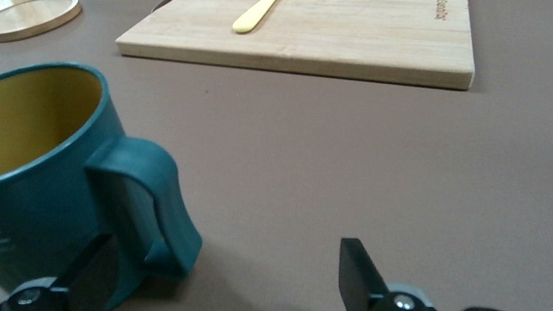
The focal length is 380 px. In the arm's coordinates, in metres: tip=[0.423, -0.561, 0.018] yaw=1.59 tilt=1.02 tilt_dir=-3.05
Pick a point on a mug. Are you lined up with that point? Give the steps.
Mug: pixel (43, 174)
Going straight down, the gripper lands at: (238, 291)
Error right in the picture ~ -0.052 m
Error up in the picture ~ -0.006 m, ignoring height (the point only appears above the landing spot because of the viewpoint)
Picture right, in the arm's axes = (cos(yaw), sin(yaw)) = (cos(1.59), sin(1.59)) = (-0.019, 1.000)
Picture up, in the arm's axes = (-sin(yaw), cos(yaw)) = (-1.000, -0.019)
Move = error right * picture right + error up * picture up = -0.052 * (-0.019, 1.000) + (-0.006) * (-1.000, -0.019) = (0.007, -0.052) m
Target = tip + move = (0.423, -0.561) + (0.007, -0.052) = (0.430, -0.613) m
Distance to move = sqrt(0.007**2 + (-0.052)**2) = 0.052 m
Lined up (within 0.02 m)? 0.052 >= 0.02, so no
